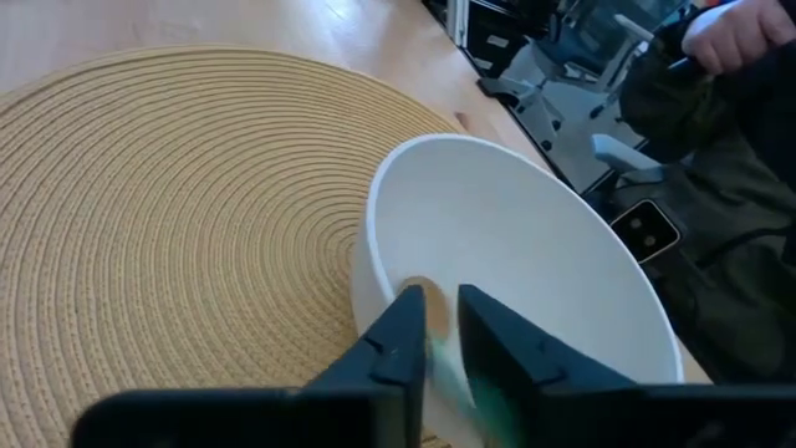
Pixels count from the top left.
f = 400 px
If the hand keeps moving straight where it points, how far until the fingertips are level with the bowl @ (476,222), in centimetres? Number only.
11.8
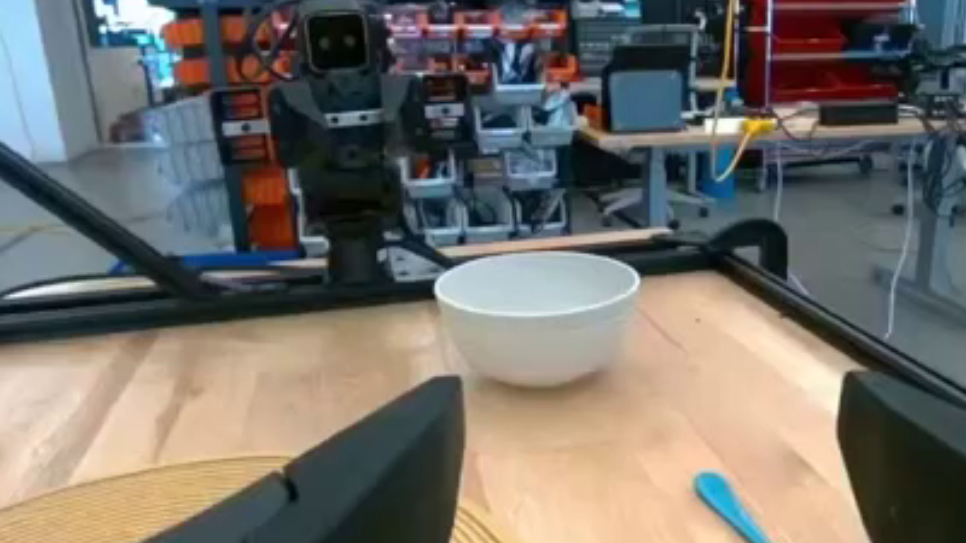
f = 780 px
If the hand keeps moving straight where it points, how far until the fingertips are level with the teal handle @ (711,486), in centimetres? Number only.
26.7
